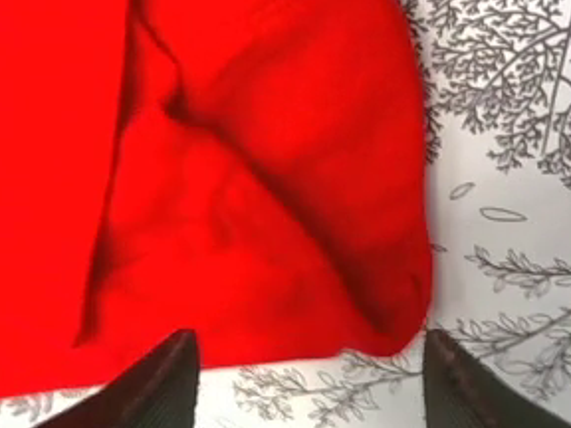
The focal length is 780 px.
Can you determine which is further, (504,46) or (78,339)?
(78,339)

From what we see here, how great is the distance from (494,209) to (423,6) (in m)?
0.043

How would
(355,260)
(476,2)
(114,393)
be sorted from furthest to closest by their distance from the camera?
(355,260) → (476,2) → (114,393)

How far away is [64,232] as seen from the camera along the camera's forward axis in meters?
0.200

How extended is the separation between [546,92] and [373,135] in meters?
0.034

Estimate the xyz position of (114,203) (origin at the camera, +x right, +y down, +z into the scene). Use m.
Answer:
(-0.041, -0.002, 0.189)

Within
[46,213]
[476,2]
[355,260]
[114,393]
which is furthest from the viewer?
[46,213]

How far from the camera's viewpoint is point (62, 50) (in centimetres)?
18.2

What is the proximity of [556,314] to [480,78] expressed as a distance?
52mm

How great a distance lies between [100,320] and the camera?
0.671ft

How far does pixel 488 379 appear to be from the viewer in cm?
11.3

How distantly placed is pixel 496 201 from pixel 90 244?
0.099 meters

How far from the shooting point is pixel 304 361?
0.196m

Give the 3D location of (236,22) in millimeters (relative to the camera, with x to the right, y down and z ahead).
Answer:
(-10, -39, 160)

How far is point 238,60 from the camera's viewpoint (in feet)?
0.532

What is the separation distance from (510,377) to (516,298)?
20 millimetres

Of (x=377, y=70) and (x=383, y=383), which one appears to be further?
(x=383, y=383)

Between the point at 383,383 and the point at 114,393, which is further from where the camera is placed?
the point at 383,383

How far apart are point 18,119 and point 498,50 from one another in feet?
0.384

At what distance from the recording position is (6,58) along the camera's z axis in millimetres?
191

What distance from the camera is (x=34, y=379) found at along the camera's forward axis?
9.16 inches

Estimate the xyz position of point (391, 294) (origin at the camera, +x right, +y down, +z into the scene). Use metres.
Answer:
(0.023, 0.018, 0.170)

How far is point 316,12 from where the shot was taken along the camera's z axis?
0.152 meters
